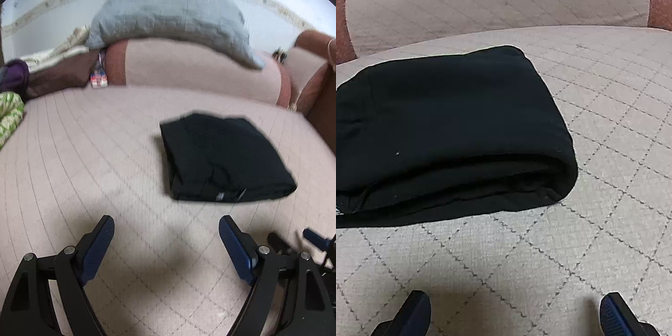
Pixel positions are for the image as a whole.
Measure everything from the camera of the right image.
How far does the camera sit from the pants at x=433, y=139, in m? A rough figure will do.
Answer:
0.14m or so.
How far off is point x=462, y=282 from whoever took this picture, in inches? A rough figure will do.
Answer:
5in.
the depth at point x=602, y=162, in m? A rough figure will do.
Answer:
Its depth is about 0.19m.
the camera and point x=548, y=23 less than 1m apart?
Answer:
Yes
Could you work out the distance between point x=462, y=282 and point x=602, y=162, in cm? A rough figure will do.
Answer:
Close to 13cm.
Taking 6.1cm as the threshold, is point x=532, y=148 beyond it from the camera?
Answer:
Yes
